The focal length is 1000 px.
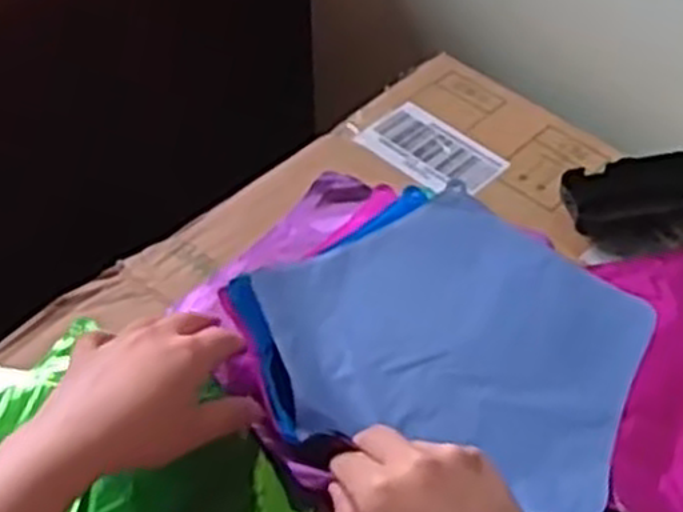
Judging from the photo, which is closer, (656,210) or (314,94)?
(656,210)

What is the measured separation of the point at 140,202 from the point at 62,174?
8.2 cm

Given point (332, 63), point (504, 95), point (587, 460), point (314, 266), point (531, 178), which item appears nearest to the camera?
point (587, 460)

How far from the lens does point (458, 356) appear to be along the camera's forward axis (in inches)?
23.76

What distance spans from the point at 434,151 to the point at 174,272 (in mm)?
211

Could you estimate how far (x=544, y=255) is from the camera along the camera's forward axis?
0.651 meters

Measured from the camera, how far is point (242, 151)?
1074 millimetres

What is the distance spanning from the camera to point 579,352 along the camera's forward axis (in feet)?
1.978

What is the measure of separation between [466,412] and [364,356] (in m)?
0.069

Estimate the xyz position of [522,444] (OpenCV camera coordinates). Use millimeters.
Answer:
(102, 107, 561)

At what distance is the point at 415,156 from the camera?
2.387ft

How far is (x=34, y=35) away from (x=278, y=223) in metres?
0.444

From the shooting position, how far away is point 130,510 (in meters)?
0.546

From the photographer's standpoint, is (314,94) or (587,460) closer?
(587,460)

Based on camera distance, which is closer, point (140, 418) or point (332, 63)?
point (140, 418)

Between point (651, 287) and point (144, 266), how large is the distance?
0.333 meters

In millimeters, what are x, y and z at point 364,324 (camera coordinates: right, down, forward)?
(14, 42, 614)

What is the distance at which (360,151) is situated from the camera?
731mm

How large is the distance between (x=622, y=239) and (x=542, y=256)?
0.067 m

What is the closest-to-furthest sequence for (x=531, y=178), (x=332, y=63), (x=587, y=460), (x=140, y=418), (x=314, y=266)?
1. (x=140, y=418)
2. (x=587, y=460)
3. (x=314, y=266)
4. (x=531, y=178)
5. (x=332, y=63)

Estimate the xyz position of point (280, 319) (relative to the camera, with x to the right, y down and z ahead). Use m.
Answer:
(-0.036, 0.038, 0.605)

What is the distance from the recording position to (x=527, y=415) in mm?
574

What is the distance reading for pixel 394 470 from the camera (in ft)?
1.556
